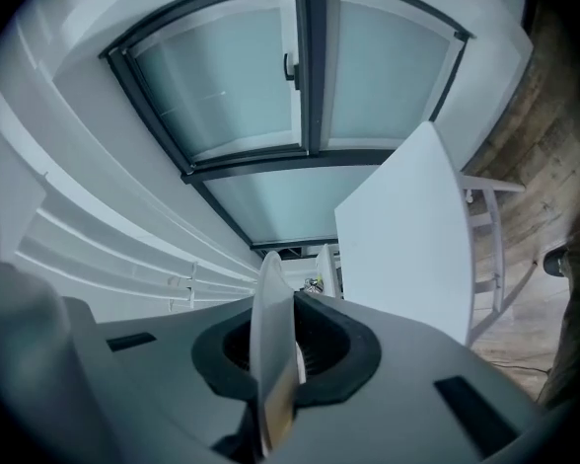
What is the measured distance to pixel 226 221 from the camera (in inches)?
60.39

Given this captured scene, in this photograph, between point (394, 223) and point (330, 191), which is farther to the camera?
point (330, 191)

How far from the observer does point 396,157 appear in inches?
13.49

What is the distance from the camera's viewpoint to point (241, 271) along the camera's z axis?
2.412 meters

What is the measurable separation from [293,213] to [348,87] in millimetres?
1228

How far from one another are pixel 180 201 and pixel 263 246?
1564 mm

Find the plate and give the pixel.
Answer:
[267, 308]

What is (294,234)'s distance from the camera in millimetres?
2153

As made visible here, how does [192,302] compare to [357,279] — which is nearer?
[357,279]

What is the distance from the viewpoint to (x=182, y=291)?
3.519 ft

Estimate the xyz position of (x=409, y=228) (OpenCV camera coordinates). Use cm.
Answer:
(32.0, -0.5, 33.6)

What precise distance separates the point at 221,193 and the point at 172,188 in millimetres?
452

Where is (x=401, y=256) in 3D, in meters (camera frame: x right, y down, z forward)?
(0.326, 0.075, 0.377)

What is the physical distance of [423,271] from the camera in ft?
0.951

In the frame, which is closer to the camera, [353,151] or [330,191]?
[353,151]

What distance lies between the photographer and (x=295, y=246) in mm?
2335

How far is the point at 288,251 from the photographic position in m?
3.028

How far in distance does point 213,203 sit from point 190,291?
82.1 cm
